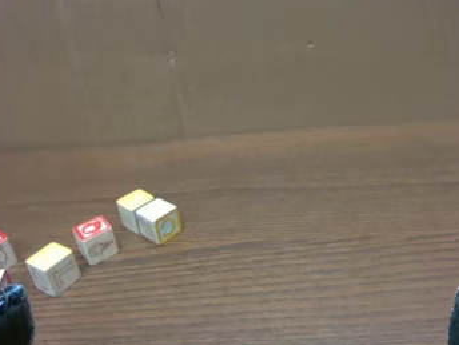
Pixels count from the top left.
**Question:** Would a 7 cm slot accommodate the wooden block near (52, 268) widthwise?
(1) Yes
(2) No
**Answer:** (1) Yes

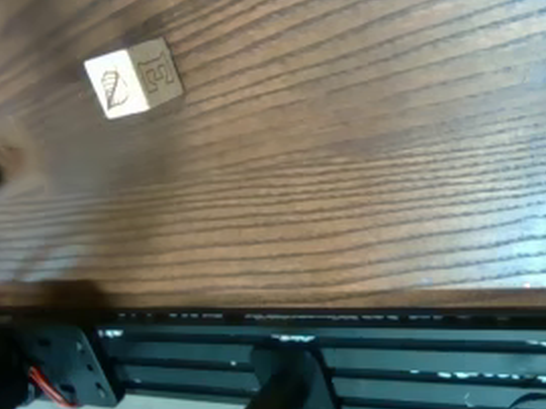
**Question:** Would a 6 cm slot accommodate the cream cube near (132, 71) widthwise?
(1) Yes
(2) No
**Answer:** (1) Yes

